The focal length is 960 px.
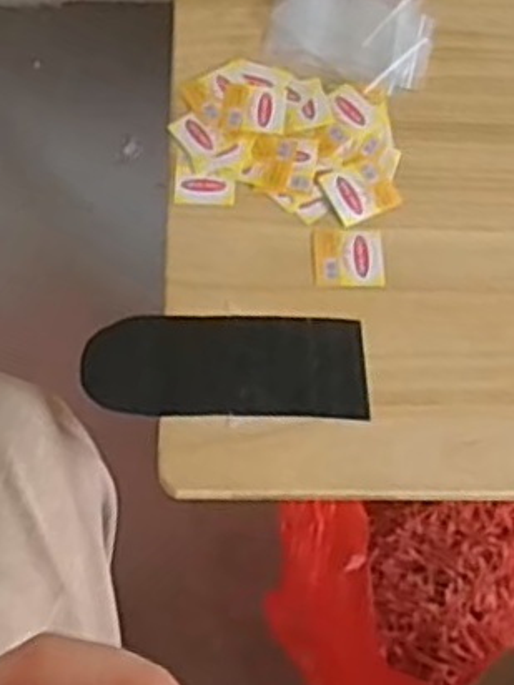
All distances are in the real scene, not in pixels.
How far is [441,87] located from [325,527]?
361mm

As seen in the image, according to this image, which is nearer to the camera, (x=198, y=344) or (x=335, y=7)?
(x=198, y=344)

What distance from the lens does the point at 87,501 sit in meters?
0.59

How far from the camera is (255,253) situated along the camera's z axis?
607 millimetres

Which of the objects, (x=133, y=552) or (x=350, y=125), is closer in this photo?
(x=350, y=125)

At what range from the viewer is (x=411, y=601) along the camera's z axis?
0.93 meters

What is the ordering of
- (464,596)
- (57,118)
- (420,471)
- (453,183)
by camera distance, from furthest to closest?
1. (57,118)
2. (464,596)
3. (453,183)
4. (420,471)

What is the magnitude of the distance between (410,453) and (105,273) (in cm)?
66.0

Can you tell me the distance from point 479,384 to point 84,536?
250 millimetres

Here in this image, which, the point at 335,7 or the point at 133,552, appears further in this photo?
the point at 133,552

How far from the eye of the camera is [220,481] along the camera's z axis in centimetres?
56.4

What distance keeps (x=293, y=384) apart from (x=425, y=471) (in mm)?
89

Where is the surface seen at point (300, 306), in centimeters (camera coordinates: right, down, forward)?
(2.7, -2.2, 59.4)

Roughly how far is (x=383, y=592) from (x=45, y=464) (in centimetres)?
48.0

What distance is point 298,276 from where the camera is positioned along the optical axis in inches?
23.75

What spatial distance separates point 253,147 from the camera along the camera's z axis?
2.075 ft

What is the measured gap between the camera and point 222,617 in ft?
3.24

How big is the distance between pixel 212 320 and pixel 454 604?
46.0 cm

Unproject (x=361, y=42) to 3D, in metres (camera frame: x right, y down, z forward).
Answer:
(0.074, -0.211, 0.663)

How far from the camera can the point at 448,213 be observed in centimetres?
62.5

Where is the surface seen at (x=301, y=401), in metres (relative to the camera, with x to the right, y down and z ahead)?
(0.026, 0.034, 0.574)

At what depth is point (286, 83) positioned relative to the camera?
2.130 ft

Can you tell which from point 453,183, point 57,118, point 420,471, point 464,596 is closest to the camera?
point 420,471
